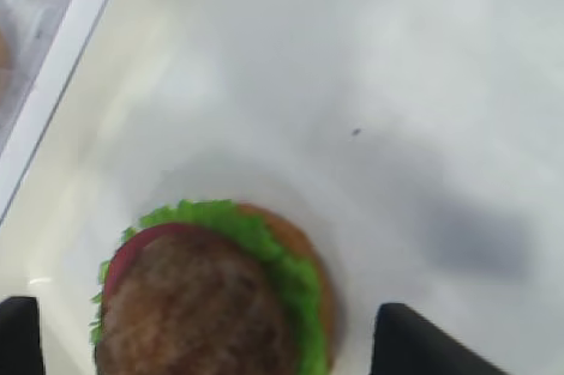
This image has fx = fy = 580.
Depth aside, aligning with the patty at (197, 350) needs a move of 0.006 m to the left and 0.055 m down.
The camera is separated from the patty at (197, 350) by 0.209 m.
